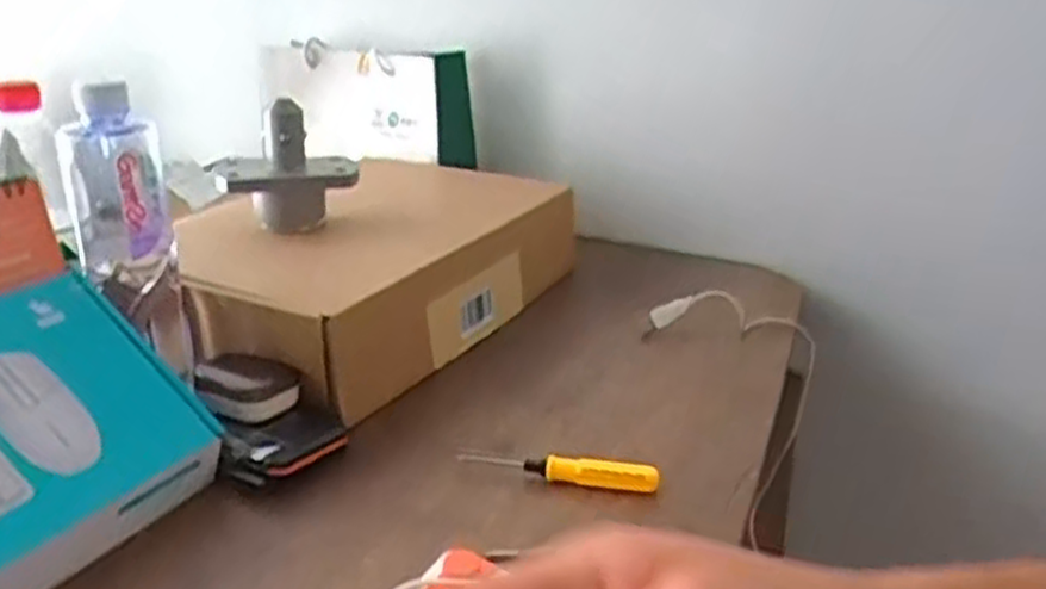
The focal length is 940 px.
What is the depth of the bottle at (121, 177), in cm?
63.4
